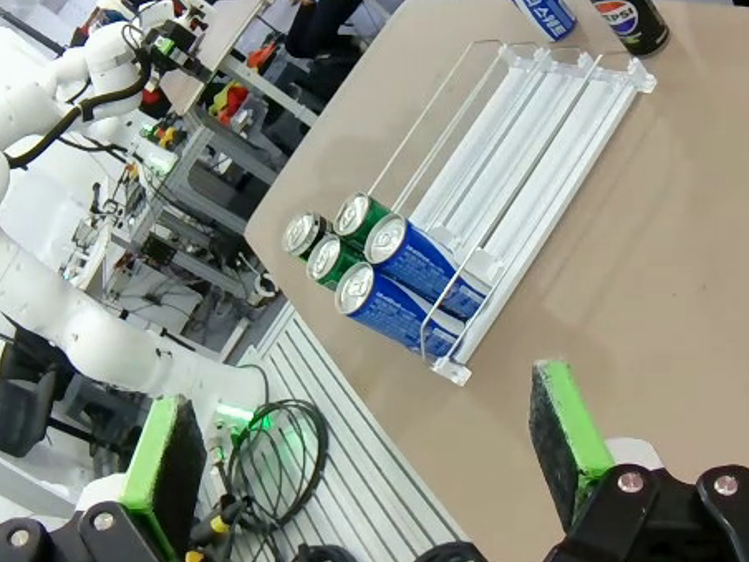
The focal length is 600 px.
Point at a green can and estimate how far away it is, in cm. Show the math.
Location: (362, 213)
Opposite edges: (344, 238), (373, 199)
Size in the image = sqrt((373 - 344)^2 + (238 - 199)^2) = 49 px
Actual size: about 4.8 cm
Depth = focal length * actual size / size in the image = 600 * 4.8 / 49 = 58.8 cm
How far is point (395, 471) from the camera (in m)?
0.78
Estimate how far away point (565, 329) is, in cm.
53.2
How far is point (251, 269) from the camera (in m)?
2.90
